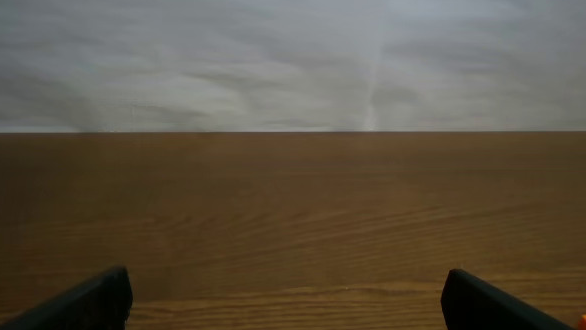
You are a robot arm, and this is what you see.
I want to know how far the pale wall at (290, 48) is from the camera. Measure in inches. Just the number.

22.9

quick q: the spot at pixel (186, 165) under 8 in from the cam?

no

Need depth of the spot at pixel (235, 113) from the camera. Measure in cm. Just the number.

62.7

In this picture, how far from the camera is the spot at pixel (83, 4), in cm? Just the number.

50.4

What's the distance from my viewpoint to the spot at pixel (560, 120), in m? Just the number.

0.743

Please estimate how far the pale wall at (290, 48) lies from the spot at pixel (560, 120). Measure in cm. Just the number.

63.6

